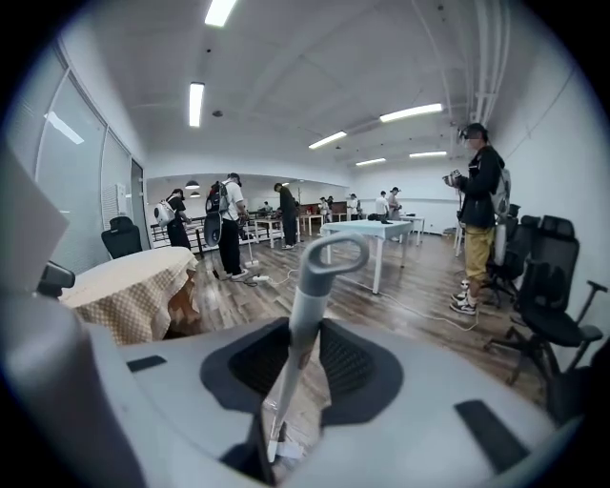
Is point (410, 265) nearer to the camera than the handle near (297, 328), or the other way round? the handle near (297, 328)
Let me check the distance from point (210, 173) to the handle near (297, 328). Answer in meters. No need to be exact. 4.5 m
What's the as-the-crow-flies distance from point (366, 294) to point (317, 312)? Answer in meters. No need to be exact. 1.6 m
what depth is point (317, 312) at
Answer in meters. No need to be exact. 0.1 m
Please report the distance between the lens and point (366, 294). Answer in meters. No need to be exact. 1.5 m
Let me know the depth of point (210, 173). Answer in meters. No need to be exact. 3.2 m
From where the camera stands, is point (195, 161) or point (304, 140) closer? point (195, 161)
